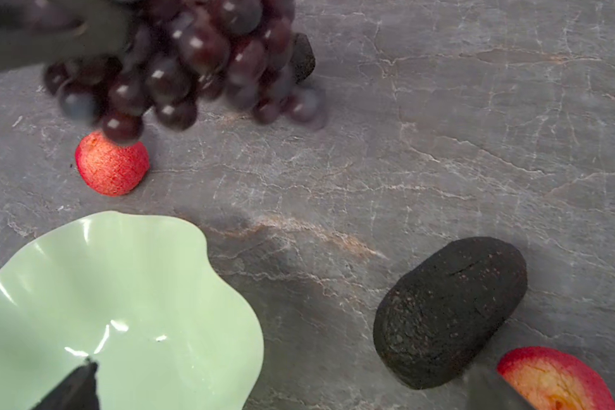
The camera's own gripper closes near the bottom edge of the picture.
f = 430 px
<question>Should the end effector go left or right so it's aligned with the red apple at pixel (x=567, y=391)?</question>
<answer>right</answer>
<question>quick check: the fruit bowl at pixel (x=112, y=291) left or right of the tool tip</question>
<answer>left</answer>
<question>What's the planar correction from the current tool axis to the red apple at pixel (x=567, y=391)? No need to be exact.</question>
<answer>right: 12 cm and down: 8 cm</answer>
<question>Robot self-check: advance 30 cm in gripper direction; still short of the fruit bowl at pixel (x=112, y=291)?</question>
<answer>no</answer>
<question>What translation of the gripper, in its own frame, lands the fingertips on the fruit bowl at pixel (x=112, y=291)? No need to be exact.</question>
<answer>left: 11 cm, down: 13 cm and forward: 16 cm</answer>
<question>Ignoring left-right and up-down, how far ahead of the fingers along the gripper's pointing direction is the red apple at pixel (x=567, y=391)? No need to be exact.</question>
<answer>5 cm</answer>
